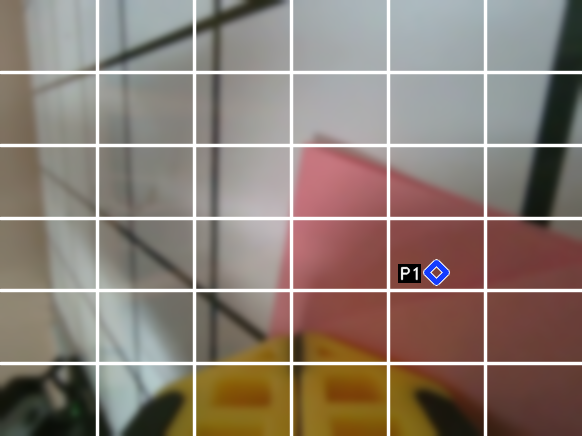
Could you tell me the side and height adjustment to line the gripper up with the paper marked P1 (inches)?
right by 1.0 inches and up by 1.3 inches
